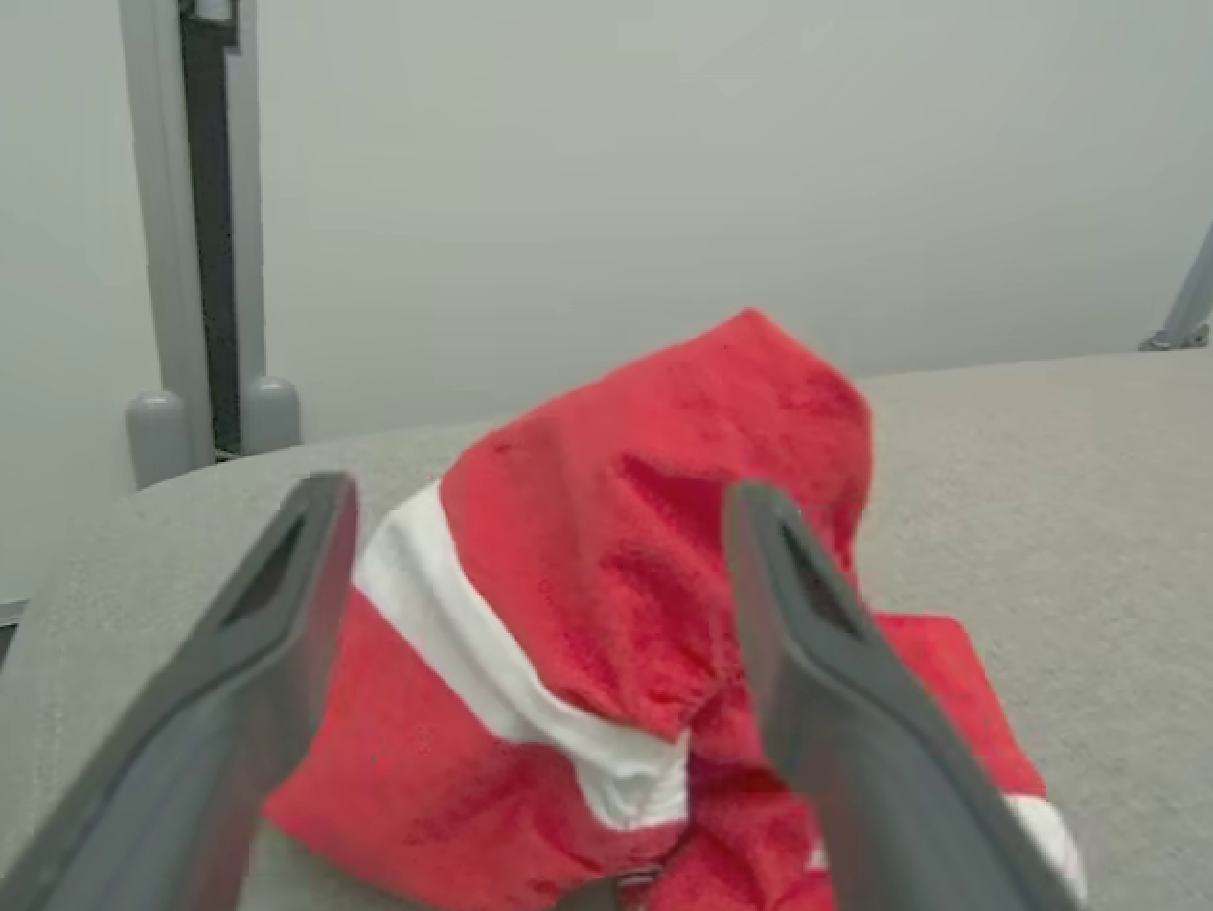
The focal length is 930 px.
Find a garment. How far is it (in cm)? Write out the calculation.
Pixel: (533, 764)
Opposite edges: (556, 897), (628, 365)
Size in the image = sqrt((628 - 556)^2 + (897 - 365)^2) = 537 px
True size ≈ 10.9 cm
Distance from the camera = focal length * true size / size in the image = 930 * 10.9 / 537 = 18.9 cm
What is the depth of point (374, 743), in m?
0.20
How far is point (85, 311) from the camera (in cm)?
61.5
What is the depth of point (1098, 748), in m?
0.27
